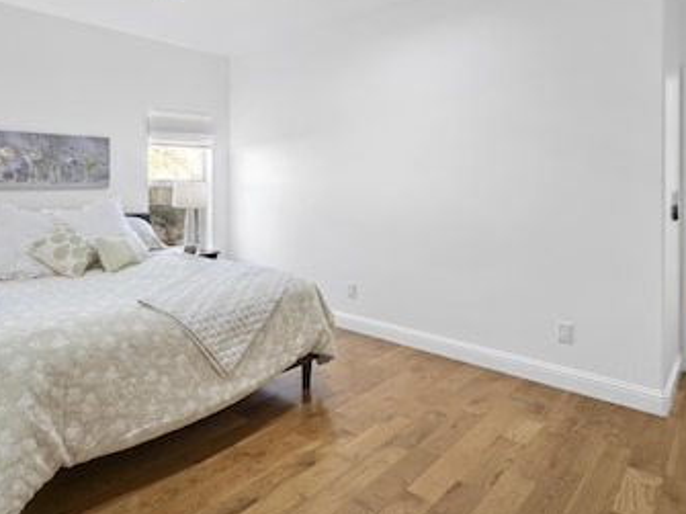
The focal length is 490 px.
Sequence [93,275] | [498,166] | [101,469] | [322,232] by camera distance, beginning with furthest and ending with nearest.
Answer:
[322,232] → [498,166] → [93,275] → [101,469]

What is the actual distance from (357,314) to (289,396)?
1389mm

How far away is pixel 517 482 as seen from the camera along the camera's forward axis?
2.41 metres

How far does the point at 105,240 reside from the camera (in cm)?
315

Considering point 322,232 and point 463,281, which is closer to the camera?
point 463,281

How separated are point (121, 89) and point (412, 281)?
3.01 metres

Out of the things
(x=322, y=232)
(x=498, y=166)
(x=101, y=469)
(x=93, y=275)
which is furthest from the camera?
(x=322, y=232)

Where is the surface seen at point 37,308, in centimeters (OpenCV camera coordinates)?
(-144, 24, 210)

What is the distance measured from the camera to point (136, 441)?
204 cm

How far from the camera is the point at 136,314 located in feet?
6.99

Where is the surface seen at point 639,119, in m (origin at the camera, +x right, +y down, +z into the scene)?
(1.60, -0.80, 3.02)

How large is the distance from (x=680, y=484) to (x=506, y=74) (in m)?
2.33

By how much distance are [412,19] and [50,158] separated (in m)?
3.08

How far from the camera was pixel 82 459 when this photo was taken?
184cm

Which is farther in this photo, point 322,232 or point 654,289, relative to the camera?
point 322,232

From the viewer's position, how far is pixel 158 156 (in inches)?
177

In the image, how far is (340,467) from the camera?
2379 mm

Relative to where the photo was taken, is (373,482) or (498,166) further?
(498,166)

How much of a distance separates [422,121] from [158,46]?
259cm

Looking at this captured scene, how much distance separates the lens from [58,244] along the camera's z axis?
9.54 ft

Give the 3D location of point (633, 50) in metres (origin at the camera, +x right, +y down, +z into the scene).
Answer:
(1.58, -1.19, 2.97)

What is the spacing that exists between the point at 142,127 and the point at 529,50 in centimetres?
320

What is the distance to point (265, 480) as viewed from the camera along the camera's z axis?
2.23 meters
